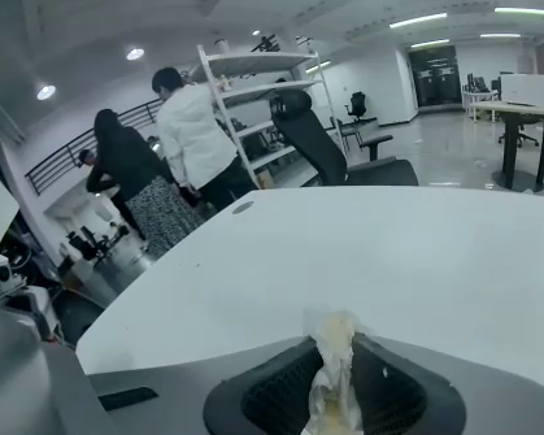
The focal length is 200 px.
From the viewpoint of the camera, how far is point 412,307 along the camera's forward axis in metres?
0.11

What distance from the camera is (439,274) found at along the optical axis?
116 millimetres

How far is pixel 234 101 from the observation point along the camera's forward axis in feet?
7.45

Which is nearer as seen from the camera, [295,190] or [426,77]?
[295,190]

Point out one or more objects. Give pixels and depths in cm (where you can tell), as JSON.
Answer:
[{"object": "white table", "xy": [473, 261], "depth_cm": 10.5}, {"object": "white shelf rack", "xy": [257, 78]}]

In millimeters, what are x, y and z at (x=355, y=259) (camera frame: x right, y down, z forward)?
(82, 42, 183)

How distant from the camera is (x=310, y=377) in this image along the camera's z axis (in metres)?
0.08

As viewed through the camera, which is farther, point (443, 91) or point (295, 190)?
point (443, 91)

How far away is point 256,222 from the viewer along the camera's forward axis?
0.38 meters

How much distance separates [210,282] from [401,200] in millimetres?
291

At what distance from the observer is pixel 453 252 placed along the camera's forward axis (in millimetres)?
124

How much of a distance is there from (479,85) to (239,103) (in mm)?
5329

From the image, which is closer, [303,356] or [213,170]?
[303,356]

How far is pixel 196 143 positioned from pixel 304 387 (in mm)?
1664

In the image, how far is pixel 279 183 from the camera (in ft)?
9.62

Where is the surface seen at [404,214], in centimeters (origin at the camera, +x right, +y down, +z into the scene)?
(15.9, -0.7, 20.3)

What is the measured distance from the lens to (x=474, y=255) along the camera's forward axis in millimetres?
108

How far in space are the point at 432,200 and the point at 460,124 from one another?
18.365 ft
